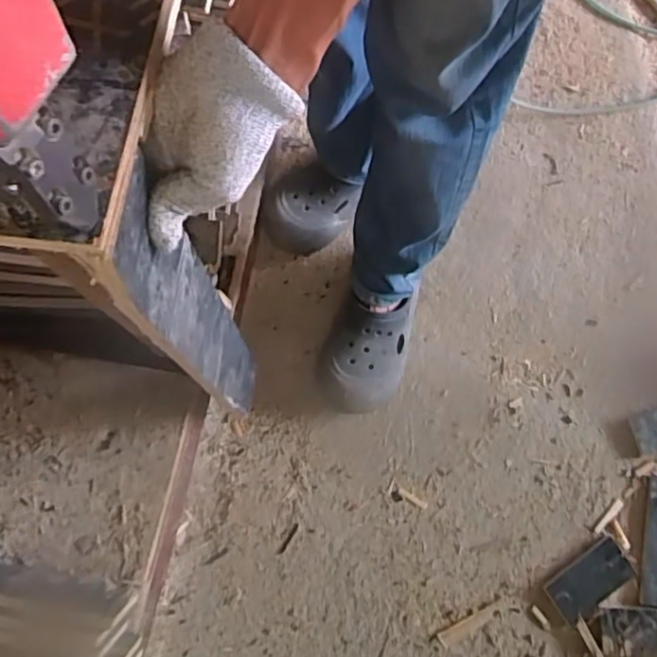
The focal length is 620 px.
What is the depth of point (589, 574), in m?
0.869
